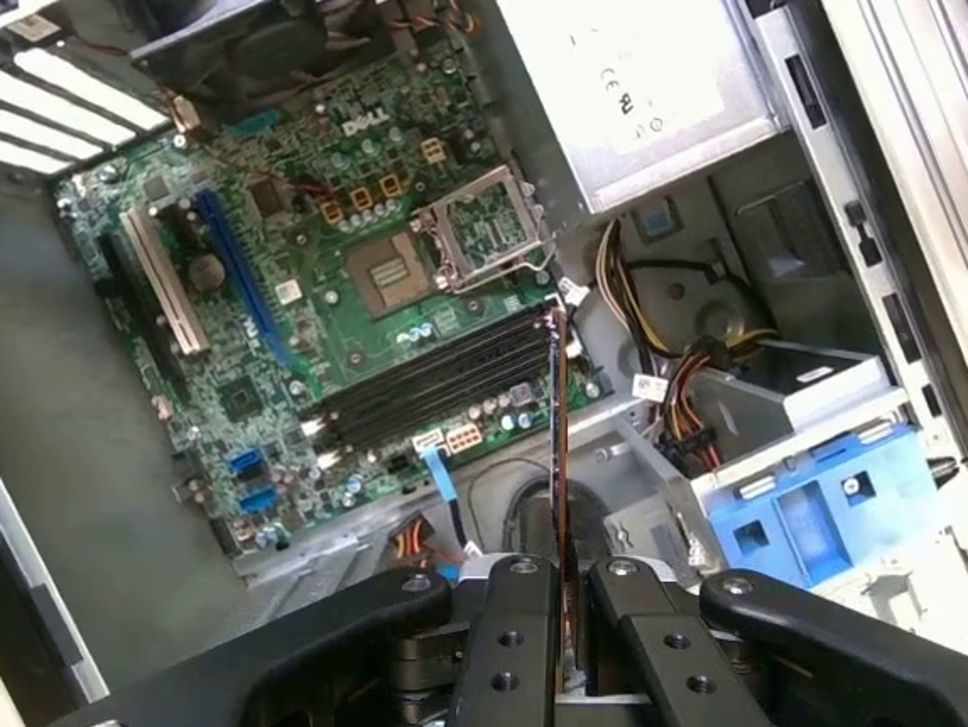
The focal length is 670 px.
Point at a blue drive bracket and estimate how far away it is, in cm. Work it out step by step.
Location: (853, 499)
Edges: (727, 557), (927, 466)
Span in the image = √((927 - 727)² + (557 - 466)²) = 220 px
Real span ≈ 8.0 cm
Distance from the camera = focal length × real span / span in the image = 670 × 8.0 / 220 = 24.4 cm
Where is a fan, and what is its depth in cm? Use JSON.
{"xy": [257, 17], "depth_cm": 25.2}
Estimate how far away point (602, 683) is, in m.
0.11
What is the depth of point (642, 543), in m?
0.35
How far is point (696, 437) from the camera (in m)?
0.37
